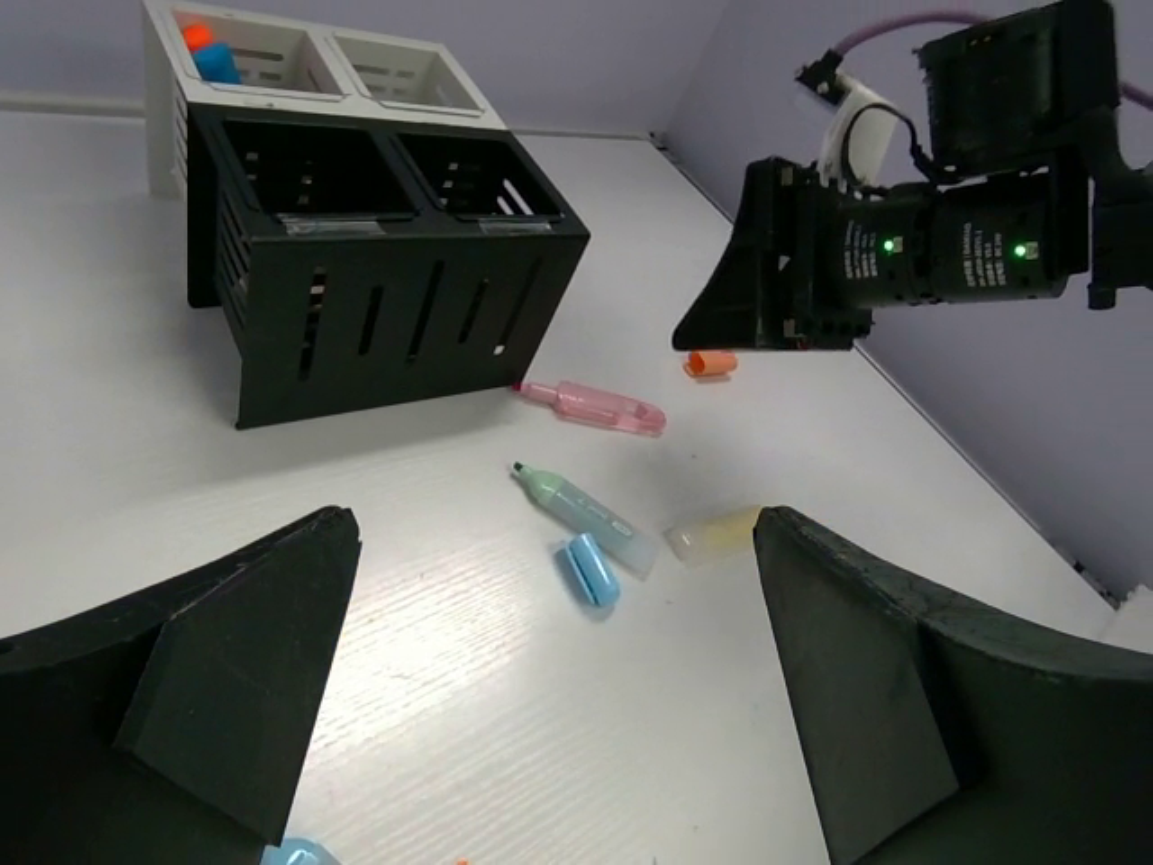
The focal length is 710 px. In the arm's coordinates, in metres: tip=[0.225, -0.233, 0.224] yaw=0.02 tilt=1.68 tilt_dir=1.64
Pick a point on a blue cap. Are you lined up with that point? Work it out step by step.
Blue cap: pixel (586, 559)
Going straight down, the gripper lands at: (374, 826)
Offset right in the image ≈ 0.086 m
Offset up in the image ≈ 0.144 m
Image right, in the arm's axes = (cos(yaw), sin(yaw)) = (cos(0.02), sin(0.02)) = (1.000, 0.020)
Image up, in the arm's axes = (-sin(yaw), cos(yaw)) = (-0.020, 1.000)
Move = offset right × image right + offset up × image up = 0.086 × (1.000, 0.020) + 0.144 × (-0.020, 1.000) = (0.083, 0.146) m
Goal = tip + move = (0.225, -0.233) + (0.083, 0.146) = (0.308, -0.087) m
Length of the move = √(0.083² + 0.146²) = 0.168 m
Lined up (within 0.02 m)? 0.168 ≥ 0.02, so no
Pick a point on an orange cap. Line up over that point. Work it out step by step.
Orange cap: pixel (199, 36)
Going straight down, the gripper lands at: (374, 826)
Offset right in the image ≈ -0.194 m
Offset up in the image ≈ 0.341 m
Image right, in the arm's axes = (cos(yaw), sin(yaw)) = (cos(0.02), sin(0.02)) = (1.000, 0.020)
Image up, in the arm's axes = (-sin(yaw), cos(yaw)) = (-0.020, 1.000)
Move = offset right × image right + offset up × image up = -0.194 × (1.000, 0.020) + 0.341 × (-0.020, 1.000) = (-0.201, 0.337) m
Goal = tip + move = (0.225, -0.233) + (-0.201, 0.337) = (0.024, 0.104) m
Length of the move = √((-0.201)² + 0.337²) = 0.392 m
Lined up before the move (within 0.02 m)? 0.392 ≥ 0.02, so no
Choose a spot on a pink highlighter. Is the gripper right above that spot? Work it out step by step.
Pink highlighter: pixel (579, 404)
Going straight down, the gripper lands at: (374, 826)
Offset right in the image ≈ 0.082 m
Offset up in the image ≈ 0.274 m
Image right, in the arm's axes = (cos(yaw), sin(yaw)) = (cos(0.02), sin(0.02)) = (1.000, 0.020)
Image up, in the arm's axes = (-sin(yaw), cos(yaw)) = (-0.020, 1.000)
Move = offset right × image right + offset up × image up = 0.082 × (1.000, 0.020) + 0.274 × (-0.020, 1.000) = (0.077, 0.276) m
Goal = tip + move = (0.225, -0.233) + (0.077, 0.276) = (0.302, 0.043) m
Length of the move = √(0.077² + 0.276²) = 0.287 m
Lined up (within 0.02 m)? 0.287 ≥ 0.02, so no
